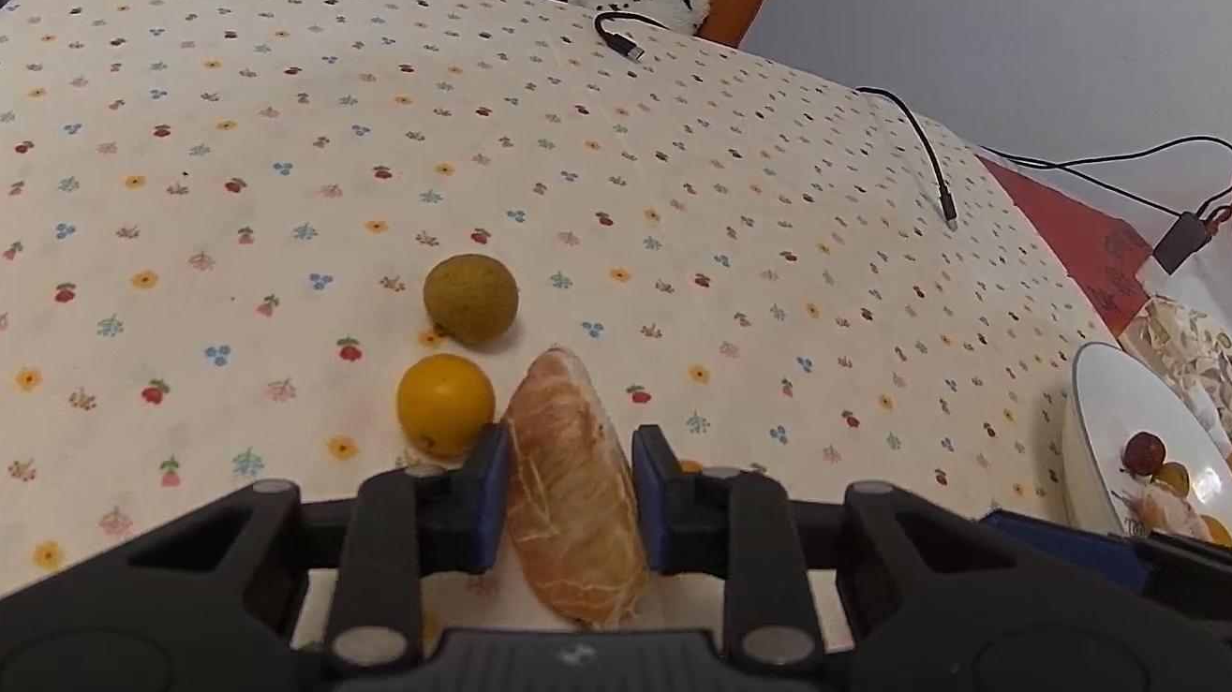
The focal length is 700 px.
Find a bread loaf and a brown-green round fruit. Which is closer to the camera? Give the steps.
Bread loaf: pixel (570, 516), depth ≈ 14.4 cm
Brown-green round fruit: pixel (470, 296), depth ≈ 19.7 cm
Depths: 14.4 < 19.7
Closer: bread loaf
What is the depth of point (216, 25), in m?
0.290
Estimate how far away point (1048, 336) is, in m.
0.361
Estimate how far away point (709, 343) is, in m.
0.245
